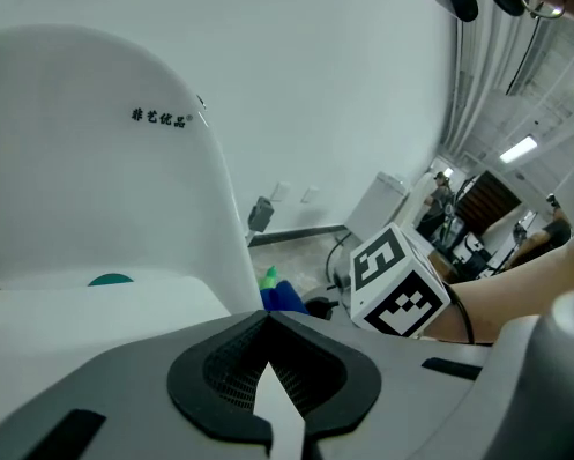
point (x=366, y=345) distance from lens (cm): 7.0
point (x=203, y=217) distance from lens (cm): 16.3
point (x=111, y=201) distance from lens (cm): 10.6
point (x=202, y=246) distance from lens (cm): 16.8
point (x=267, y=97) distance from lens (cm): 48.1
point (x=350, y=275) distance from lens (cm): 17.0
